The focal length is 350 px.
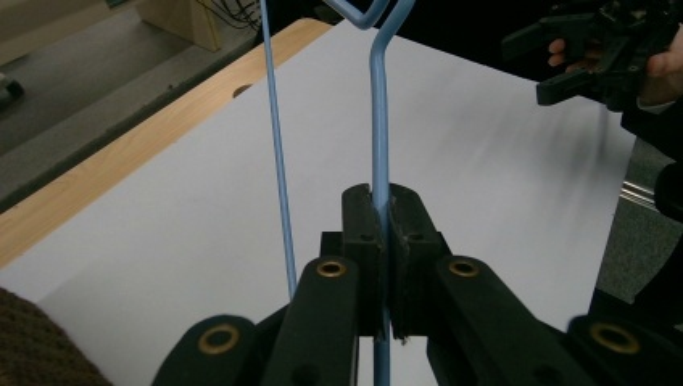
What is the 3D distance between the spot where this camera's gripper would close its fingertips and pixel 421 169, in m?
0.328

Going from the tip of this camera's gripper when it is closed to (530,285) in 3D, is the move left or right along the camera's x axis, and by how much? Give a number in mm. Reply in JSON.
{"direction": "right", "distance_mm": 174}

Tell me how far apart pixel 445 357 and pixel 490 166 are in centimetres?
40.2

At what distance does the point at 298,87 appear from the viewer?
0.525 m

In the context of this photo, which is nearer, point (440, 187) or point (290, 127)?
point (440, 187)

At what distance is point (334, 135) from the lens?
46.2 cm

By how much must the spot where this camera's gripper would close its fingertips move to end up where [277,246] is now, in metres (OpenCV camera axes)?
(-0.076, 0.048, 0.251)

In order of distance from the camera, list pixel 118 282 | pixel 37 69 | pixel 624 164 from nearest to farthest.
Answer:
pixel 118 282
pixel 624 164
pixel 37 69

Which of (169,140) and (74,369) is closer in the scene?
(74,369)

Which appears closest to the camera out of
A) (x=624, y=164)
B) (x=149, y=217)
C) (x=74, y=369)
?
(x=74, y=369)

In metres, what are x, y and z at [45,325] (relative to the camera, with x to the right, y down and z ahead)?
(-0.249, 0.112, 0.292)

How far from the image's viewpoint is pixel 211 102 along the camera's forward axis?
1.747 feet

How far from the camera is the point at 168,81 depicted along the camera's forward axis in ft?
4.930

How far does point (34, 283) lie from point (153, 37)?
1734 millimetres

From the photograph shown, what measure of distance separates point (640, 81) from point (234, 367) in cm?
39.3

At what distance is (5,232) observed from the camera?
15.39 inches

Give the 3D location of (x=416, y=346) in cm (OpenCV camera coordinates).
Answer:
(6.5, 13.4, 30.5)

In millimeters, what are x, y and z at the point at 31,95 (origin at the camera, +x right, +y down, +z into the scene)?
(-1289, -406, 1441)

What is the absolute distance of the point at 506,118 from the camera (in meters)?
0.483

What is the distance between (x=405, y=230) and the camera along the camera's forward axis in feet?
0.257

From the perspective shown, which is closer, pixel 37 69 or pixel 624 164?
pixel 624 164

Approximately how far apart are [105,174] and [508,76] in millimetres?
594

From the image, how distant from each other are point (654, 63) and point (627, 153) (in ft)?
0.630

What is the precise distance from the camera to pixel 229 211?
1.283 ft

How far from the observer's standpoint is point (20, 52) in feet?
3.525

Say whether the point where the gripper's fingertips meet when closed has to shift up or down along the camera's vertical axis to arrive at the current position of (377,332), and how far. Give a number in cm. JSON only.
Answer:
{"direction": "down", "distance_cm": 2.5}

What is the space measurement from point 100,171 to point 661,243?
4.800 feet
